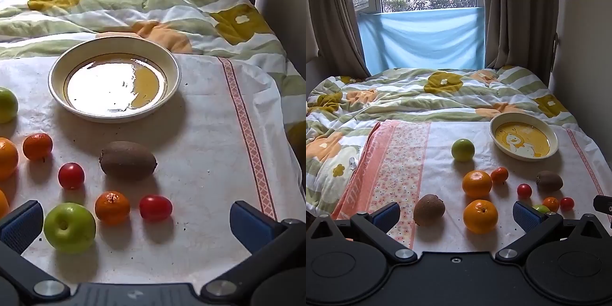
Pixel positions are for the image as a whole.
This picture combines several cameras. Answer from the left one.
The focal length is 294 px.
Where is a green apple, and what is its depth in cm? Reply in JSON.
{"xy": [70, 227], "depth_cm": 26.7}
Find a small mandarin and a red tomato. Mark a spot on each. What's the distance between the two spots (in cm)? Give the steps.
Small mandarin: pixel (112, 207), depth ≈ 29.8 cm
Red tomato: pixel (156, 208), depth ≈ 30.5 cm
Offset in the image plane ≈ 4.6 cm
Depth offset = 30.5 − 29.8 = 0.7 cm
Straight-line distance = √(offset in the image plane² + depth offset²) = √(4.6² + 0.7²) = 4.7 cm
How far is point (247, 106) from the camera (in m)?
0.428
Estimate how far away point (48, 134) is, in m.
0.363
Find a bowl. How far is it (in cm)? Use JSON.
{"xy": [59, 66], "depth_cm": 45.1}
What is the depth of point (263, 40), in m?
0.781
